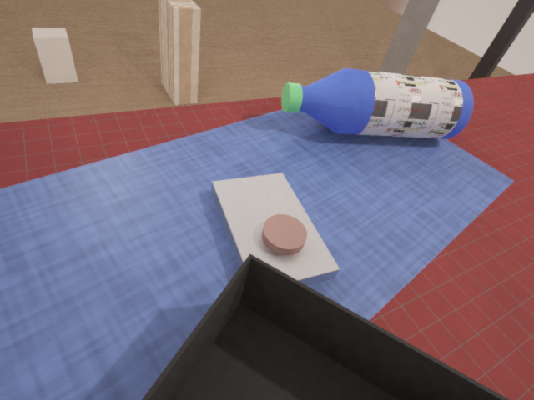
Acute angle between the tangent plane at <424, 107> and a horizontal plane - 60 deg
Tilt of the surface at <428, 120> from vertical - 7 deg
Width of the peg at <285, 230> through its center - 32 millimetres
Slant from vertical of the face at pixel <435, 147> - 90 deg
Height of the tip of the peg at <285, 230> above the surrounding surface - 8 millimetres
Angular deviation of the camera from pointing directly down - 46 deg
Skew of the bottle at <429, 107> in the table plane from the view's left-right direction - 11 deg
